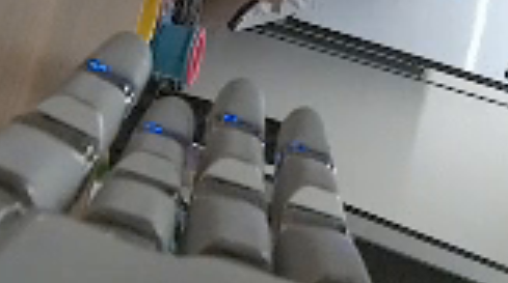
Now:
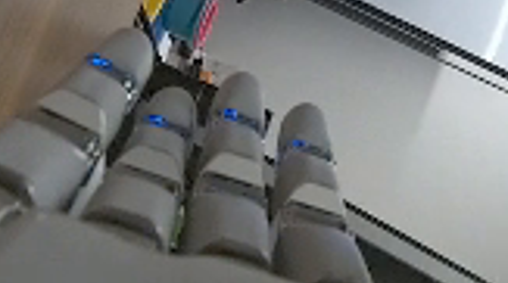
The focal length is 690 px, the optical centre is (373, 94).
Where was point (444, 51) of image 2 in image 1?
[428, 70]
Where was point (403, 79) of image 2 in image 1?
[392, 103]
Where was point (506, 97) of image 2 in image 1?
[496, 108]
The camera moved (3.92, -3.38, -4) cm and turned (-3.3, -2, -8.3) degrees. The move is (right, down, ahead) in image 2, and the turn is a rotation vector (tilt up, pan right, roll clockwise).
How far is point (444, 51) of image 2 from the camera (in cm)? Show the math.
In image 1: (428, 70)
Lens distortion: small
Without the rotation = (428, 70) rotated by (3.3, 2, 8.3) degrees = (458, 40)
Shift in x = 458 − 444 = 14 px
Pixels from centre = 458 − 373 = 85 px
Depth = (focal length × move right − pixels from centre × move ahead) / shift = (690 × 3.92 − 85 × (-4)) / 14 = (2704.8 − (-340)) / 14 = 3044.8 / 14 = 217.5 cm
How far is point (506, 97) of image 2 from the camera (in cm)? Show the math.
In image 1: (496, 108)
Lens distortion: small
Without the rotation = (496, 108) rotated by (3.3, 2, 8.3) degrees = (520, 88)
Shift in x = 520 − 506 = 14 px
Pixels from centre = 520 − 373 = 147 px
Depth = (focal length × move right − pixels from centre × move ahead) / shift = (690 × 3.92 − 147 × (-4)) / 14 = (2704.8 − (-588)) / 14 = 3292.8 / 14 = 235.2 cm
